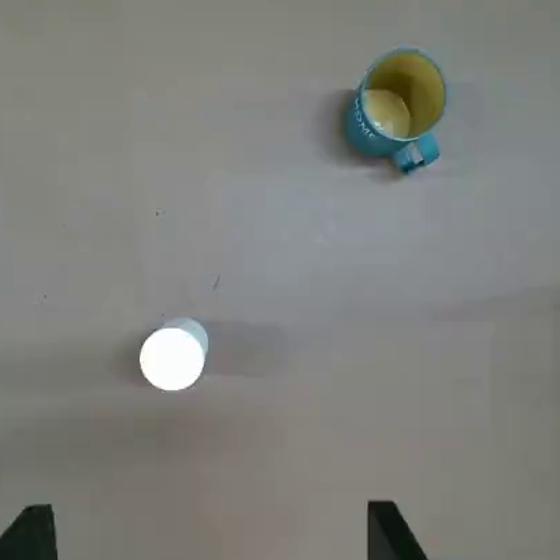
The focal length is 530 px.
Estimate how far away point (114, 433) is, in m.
0.603
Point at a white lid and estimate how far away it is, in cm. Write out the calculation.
Position in the image: (171, 355)
Edge pixels: (140, 359), (204, 359)
Span in the image = 204 - 140 = 64 px
Physical span ≈ 5.8 cm
Depth = focal length · physical span / span in the image = 530 · 5.8 / 64 = 48.0 cm
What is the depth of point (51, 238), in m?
0.583
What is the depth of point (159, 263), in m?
0.587
